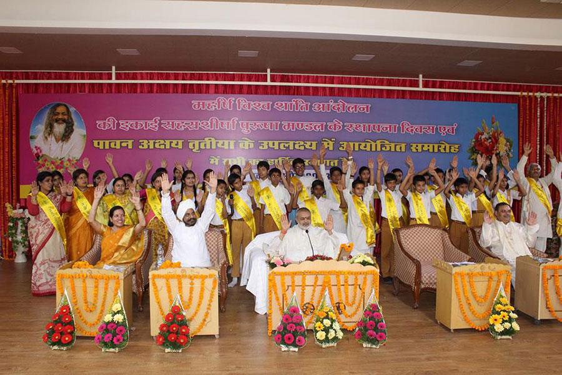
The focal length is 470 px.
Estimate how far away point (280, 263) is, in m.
4.26
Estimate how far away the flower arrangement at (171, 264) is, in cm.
409.4
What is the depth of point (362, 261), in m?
4.26
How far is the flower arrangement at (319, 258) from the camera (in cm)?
429.3
